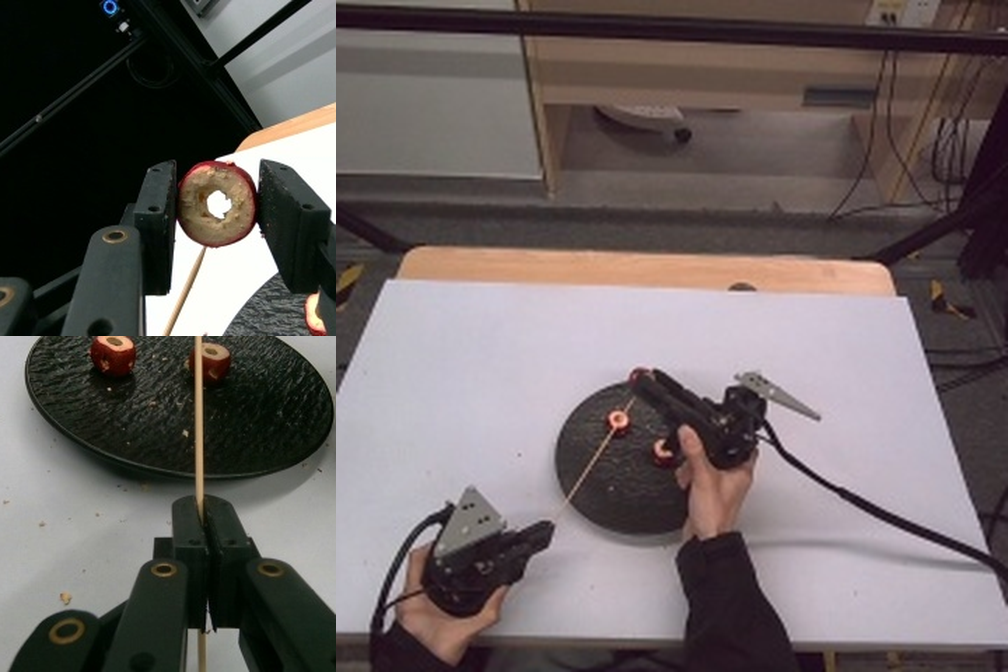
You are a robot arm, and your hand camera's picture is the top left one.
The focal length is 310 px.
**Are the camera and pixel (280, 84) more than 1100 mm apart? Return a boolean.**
True

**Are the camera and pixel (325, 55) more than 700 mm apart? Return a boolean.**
True

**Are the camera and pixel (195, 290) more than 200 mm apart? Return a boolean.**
True

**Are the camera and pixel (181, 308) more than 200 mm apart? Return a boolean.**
True

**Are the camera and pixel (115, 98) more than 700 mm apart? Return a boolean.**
True

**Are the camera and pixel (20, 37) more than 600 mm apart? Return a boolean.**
True

